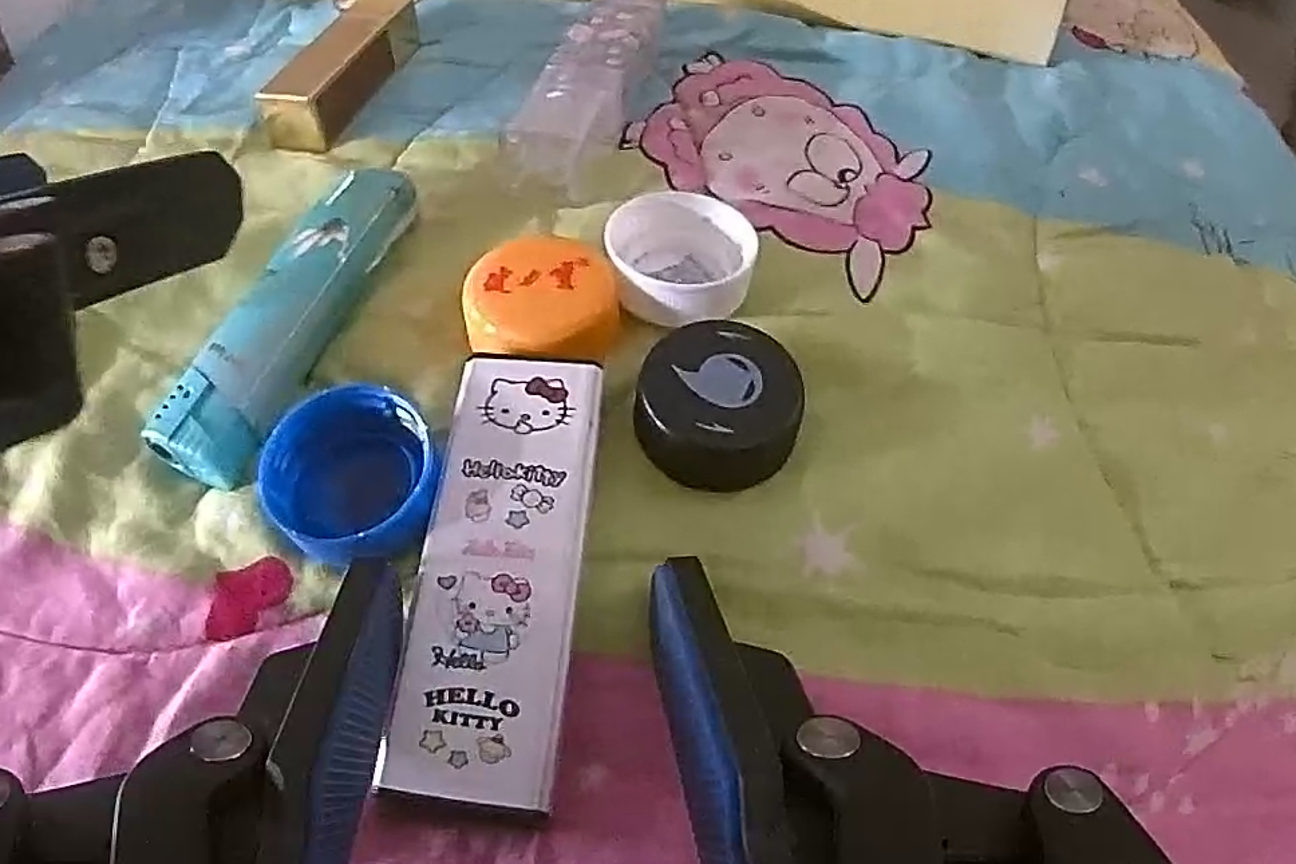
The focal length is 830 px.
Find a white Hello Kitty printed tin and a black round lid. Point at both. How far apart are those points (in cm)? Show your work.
White Hello Kitty printed tin: at (489, 590), depth ≈ 11.9 cm
Black round lid: at (718, 405), depth ≈ 13.6 cm
Offset across the image ≈ 4.6 cm
Depth offset = 13.6 - 11.9 = 1.7 cm
Distance = sqrt(offset across the image^2 + depth offset^2) = sqrt(4.6^2 + 1.7^2) = 4.9 cm
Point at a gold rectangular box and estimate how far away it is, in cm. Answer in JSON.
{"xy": [336, 75], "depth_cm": 20.7}
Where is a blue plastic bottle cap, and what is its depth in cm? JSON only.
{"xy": [351, 474], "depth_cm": 14.0}
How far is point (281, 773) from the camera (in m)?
0.073
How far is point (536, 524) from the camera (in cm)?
12.6
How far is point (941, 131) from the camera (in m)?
0.201
